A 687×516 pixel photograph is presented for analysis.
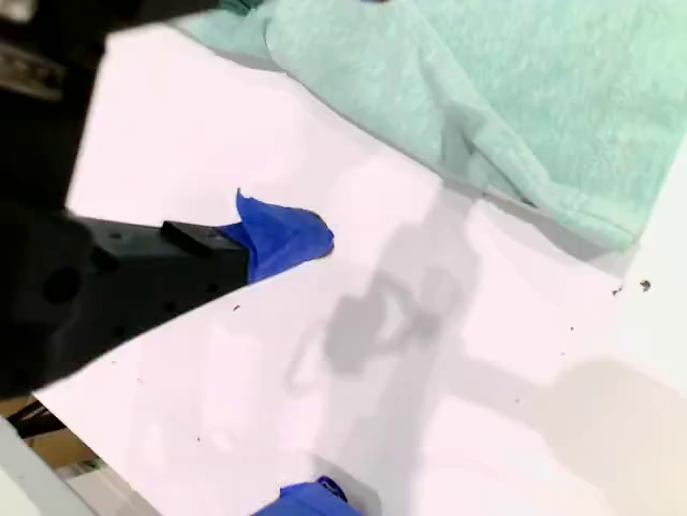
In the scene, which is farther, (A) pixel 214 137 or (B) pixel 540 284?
(A) pixel 214 137

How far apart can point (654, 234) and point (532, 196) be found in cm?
3.8

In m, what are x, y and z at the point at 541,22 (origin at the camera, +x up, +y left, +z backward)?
(0.078, -0.063, -0.135)

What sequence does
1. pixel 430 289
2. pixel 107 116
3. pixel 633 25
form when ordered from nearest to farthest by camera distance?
pixel 633 25
pixel 430 289
pixel 107 116

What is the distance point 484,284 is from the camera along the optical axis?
15.9 centimetres

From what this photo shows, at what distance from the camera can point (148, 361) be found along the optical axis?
25.9cm

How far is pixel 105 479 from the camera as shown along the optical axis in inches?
39.45

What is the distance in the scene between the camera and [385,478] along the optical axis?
186 millimetres

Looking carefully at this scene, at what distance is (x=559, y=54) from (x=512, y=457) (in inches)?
5.58

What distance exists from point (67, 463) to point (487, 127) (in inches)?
50.07

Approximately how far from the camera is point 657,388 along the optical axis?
13.3 cm

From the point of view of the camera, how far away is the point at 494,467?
0.16 meters

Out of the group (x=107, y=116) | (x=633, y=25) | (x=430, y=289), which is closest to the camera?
(x=633, y=25)

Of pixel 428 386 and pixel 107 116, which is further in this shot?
pixel 107 116

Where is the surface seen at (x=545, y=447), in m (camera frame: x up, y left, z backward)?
(-0.066, -0.072, -0.151)

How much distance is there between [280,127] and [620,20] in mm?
134

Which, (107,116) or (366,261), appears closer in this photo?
(366,261)

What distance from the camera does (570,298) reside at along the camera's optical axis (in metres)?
0.14

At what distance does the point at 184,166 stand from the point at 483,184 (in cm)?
16.1

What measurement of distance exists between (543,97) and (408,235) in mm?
68

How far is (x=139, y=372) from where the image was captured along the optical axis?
0.26m

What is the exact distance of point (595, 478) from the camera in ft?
0.47

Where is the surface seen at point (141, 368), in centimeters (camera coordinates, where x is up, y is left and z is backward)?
(-6.5, 12.8, -26.3)
